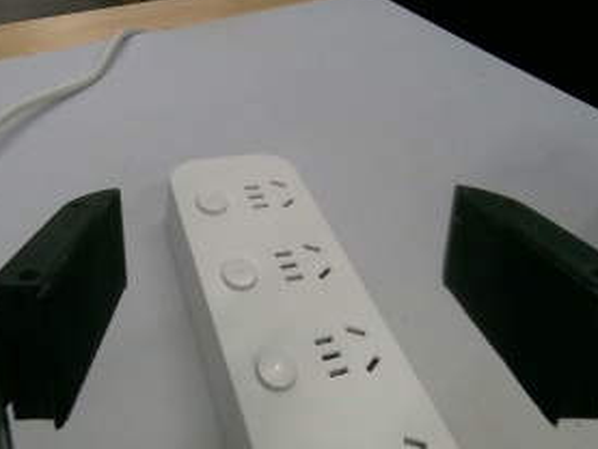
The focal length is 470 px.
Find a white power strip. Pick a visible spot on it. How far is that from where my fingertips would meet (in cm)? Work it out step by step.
Where the fingertips would meet: pixel (278, 217), depth ≈ 11.2 cm
White power strip: pixel (316, 387), depth ≈ 15.8 cm
Forward = object depth - fingertip depth = 15.8 - 11.2 = 4.6 cm
Right of the fingertips ≈ 1.8 cm
Down from the fingertips ≈ 6.1 cm
Distance = √(forward² + right² + down²) = √(4.6² + 1.8² + 6.1²) = 7.8 cm
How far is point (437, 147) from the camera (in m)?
0.326
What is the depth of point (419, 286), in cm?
23.5
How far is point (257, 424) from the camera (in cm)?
14.7
